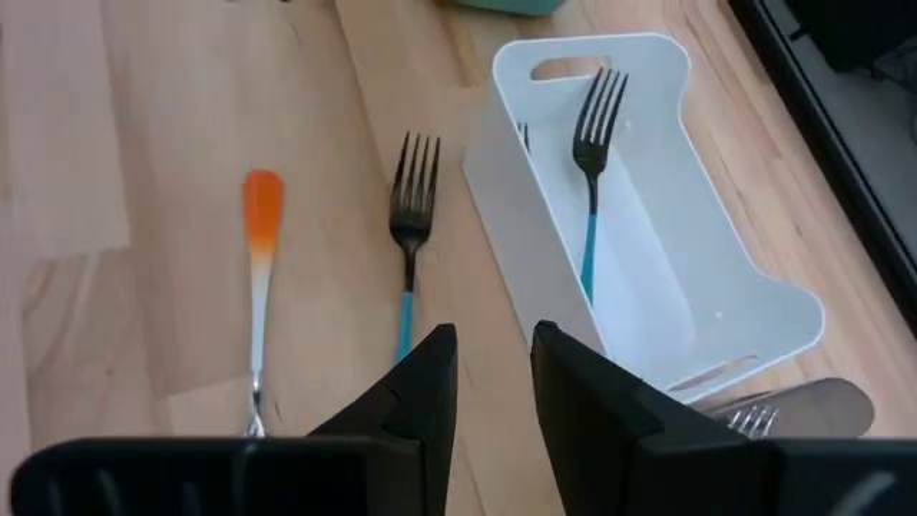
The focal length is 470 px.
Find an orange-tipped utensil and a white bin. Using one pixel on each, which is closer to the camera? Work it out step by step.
Orange-tipped utensil: pixel (262, 188), depth ≈ 25.9 cm
White bin: pixel (695, 321), depth ≈ 31.0 cm
Compare the depths: 25.9 < 31.0
Closer: orange-tipped utensil
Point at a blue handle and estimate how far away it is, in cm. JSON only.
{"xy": [409, 294], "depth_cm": 26.4}
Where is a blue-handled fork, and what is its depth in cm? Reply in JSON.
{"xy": [416, 179], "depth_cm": 29.2}
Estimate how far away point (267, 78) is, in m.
0.29
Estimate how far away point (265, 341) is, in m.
0.24
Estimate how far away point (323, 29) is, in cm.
31.0
